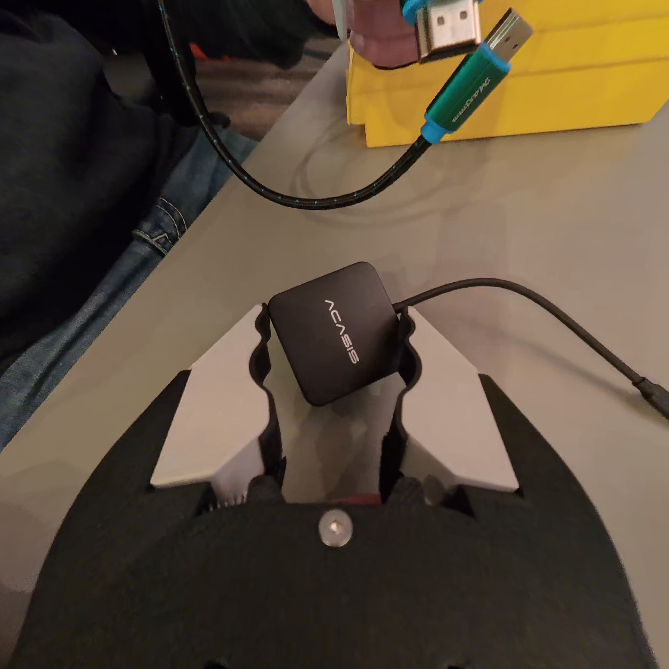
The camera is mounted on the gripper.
The black switch seen at (333, 331) is further than the point at (160, 435) by how much (centimeters)?
About 7 cm

The black switch seen at (333, 331) and the point at (638, 489): distance (centimeters)?
About 17 cm

How far are the point at (108, 594) and the point at (50, 387) from each other (centimeters)?
About 26 cm

Depth to the point at (50, 387), please. Report lengths in centimeters.
About 22 cm

At what distance from the camera does the point at (44, 118) appear (centimeters)?
About 19 cm

Relative to the point at (638, 489), how far back does the point at (92, 327) sit (centimeters)?
About 10 cm

